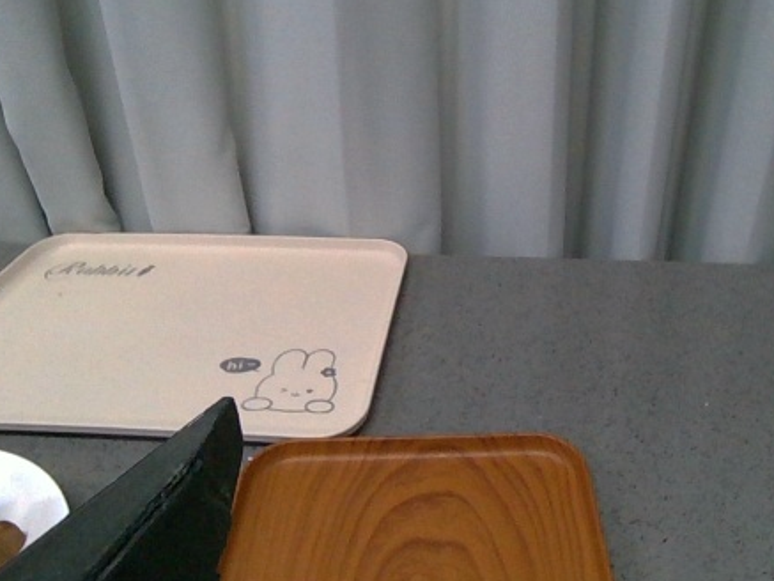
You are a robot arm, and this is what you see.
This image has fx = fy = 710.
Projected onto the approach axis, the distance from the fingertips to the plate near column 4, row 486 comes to 22 cm.
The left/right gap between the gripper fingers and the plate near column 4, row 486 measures 28 cm to the left.
